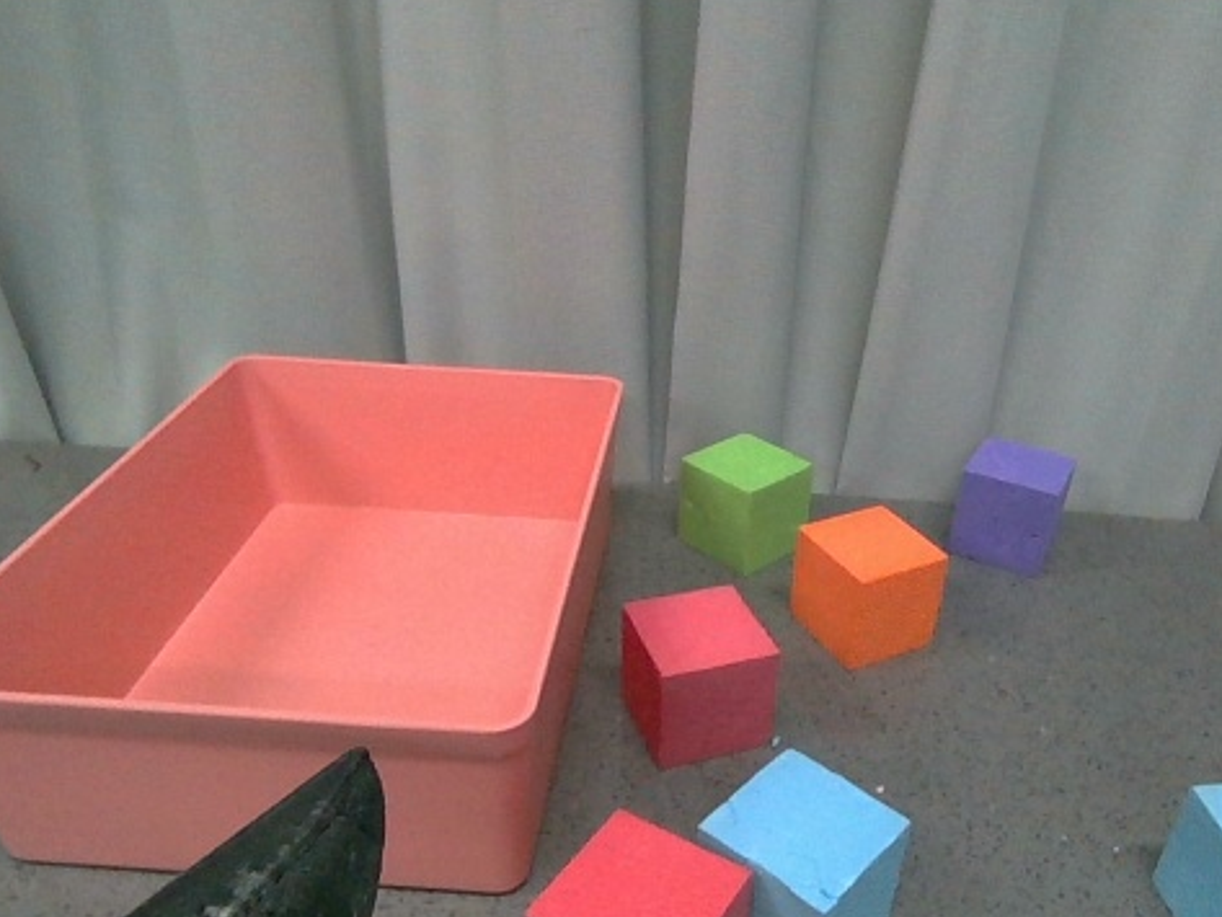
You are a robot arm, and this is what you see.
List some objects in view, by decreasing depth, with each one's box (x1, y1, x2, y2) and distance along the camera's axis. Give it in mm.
purple cube: [948, 439, 1075, 576]; 650 mm
green cube: [679, 434, 811, 573]; 623 mm
orange cube: [791, 506, 948, 669]; 544 mm
pink cube: [623, 586, 780, 767]; 474 mm

